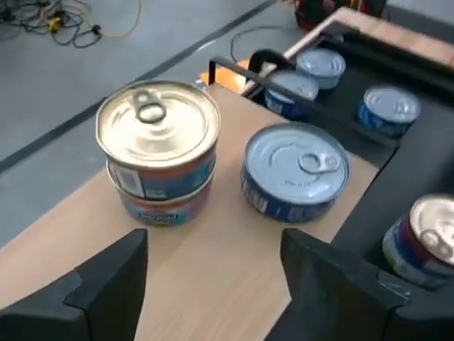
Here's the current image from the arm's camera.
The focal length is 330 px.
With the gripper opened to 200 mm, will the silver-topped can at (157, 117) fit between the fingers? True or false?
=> true
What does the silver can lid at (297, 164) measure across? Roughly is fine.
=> about 82 mm
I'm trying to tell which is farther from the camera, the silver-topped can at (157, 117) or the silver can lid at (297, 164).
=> the silver can lid
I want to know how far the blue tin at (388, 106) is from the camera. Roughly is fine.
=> about 516 mm
